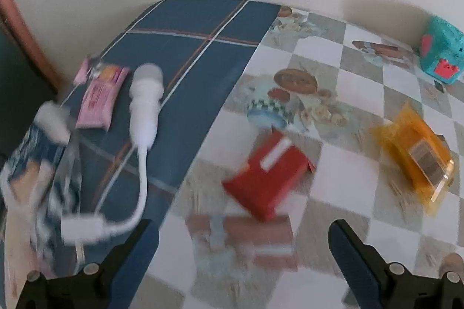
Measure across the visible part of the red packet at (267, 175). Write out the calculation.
Physical size ≈ 4.5 cm
Edges: (248, 157), (288, 194)
Apparent size = √((288 - 248)² + (194 - 157)²) = 54 px
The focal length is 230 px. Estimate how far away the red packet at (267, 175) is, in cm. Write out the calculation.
Distance = focal length × physical size / apparent size = 230 × 4.5 / 54 = 19.2 cm
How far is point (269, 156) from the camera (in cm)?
19.0
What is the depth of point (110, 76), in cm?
25.2
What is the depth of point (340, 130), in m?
0.227
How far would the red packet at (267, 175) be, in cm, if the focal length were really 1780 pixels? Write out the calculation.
Distance = focal length × physical size / apparent size = 1780 × 4.5 / 54 = 148.3 cm
